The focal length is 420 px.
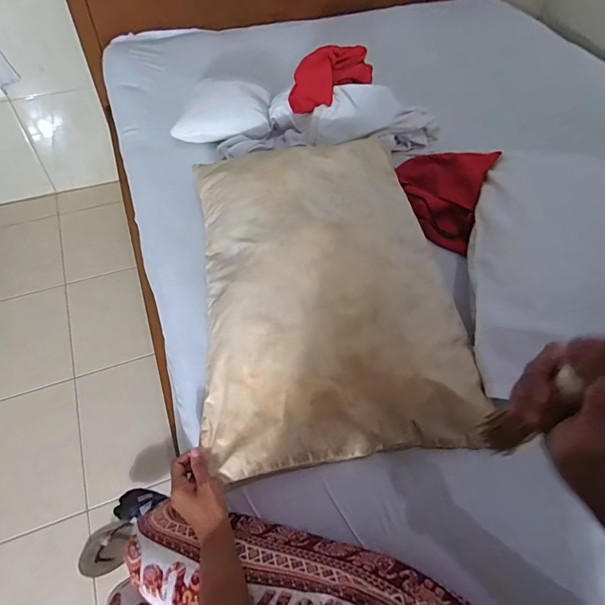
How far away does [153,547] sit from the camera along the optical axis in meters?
0.54

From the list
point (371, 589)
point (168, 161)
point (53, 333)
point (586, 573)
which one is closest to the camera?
point (371, 589)

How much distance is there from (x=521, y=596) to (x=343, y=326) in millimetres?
406

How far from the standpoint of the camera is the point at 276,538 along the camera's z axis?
1.787 ft

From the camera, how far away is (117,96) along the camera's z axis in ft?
4.23

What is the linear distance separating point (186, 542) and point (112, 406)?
0.81 meters

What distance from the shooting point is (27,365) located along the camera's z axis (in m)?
1.32

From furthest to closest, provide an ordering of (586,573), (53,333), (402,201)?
(53,333), (402,201), (586,573)

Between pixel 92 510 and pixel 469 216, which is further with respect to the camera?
pixel 92 510

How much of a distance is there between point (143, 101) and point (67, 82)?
0.72 m

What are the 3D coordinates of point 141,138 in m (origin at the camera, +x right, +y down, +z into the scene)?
(-0.412, -0.418, 1.049)

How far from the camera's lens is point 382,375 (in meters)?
0.59

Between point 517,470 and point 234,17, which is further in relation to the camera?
point 234,17

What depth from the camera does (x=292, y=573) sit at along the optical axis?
0.48 m

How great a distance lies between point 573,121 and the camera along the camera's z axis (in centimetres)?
129.2

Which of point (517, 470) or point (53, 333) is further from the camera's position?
point (53, 333)

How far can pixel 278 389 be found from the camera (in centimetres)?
56.3

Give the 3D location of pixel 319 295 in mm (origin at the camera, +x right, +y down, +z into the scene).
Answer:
(24, -10, 613)

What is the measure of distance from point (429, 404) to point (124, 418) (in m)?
0.98

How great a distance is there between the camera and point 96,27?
1.37 metres

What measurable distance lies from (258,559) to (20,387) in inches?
44.74

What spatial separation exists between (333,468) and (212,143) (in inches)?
31.67

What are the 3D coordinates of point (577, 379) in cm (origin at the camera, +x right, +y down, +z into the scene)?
(19.2, 5.4, 29.9)
